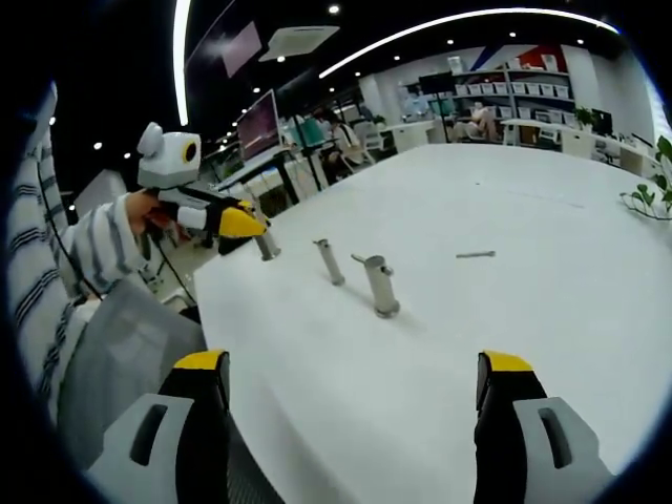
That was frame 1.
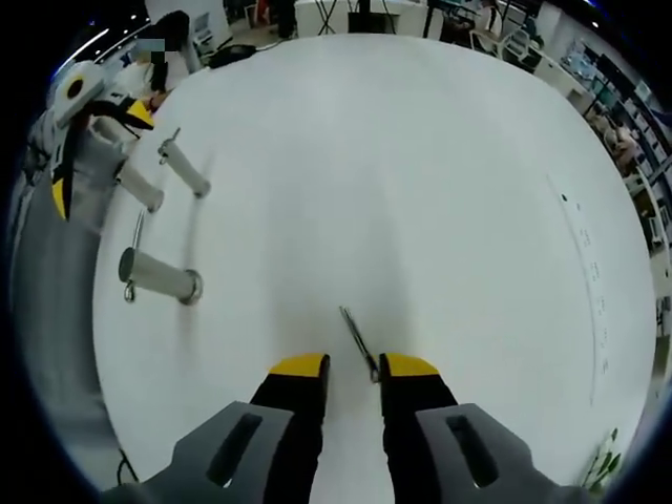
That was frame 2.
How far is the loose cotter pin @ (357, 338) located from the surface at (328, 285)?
approx 0.04 m
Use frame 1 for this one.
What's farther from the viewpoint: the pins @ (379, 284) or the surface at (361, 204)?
The surface at (361, 204) is farther.
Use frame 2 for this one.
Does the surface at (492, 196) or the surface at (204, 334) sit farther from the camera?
The surface at (492, 196), it's more distant.
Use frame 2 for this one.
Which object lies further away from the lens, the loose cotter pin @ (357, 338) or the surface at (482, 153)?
The surface at (482, 153), I'd say.
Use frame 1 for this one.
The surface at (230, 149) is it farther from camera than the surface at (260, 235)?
yes
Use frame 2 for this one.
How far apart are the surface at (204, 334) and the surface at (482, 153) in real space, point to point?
Around 0.28 m, point to point.
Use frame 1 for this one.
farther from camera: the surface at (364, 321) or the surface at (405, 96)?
My answer is the surface at (405, 96).
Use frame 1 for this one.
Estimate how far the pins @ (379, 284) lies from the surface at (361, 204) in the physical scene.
They're about 0.34 m apart.
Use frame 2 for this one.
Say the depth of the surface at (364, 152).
The surface at (364, 152) sits about 0.17 m away.
